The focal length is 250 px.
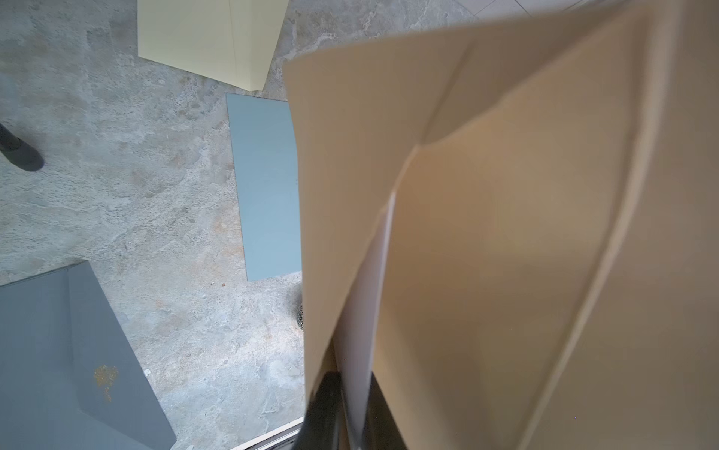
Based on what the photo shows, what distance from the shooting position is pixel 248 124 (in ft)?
1.031

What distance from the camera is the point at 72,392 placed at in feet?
0.811

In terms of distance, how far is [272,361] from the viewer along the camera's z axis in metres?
0.359

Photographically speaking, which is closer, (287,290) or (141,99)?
(141,99)

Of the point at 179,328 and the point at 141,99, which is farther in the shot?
the point at 179,328

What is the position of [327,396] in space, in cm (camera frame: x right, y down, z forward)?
(-0.6, 4.4, 7.4)

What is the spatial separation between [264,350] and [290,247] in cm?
13.8

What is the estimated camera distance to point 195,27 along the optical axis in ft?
0.905

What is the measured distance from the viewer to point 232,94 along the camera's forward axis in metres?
0.302

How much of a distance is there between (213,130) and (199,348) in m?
0.246

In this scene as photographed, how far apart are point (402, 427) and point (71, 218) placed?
33.2 cm

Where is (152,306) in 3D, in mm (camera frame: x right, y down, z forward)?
(-217, 72, 278)

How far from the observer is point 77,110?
9.22 inches

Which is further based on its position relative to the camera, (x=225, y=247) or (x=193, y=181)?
(x=225, y=247)

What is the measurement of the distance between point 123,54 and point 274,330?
1.095ft

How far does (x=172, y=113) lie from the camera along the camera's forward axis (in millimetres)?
273

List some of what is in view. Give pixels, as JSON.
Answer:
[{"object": "white letter paper", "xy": [366, 312]}, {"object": "envelope", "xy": [485, 233]}]

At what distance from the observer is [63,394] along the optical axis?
0.244 meters
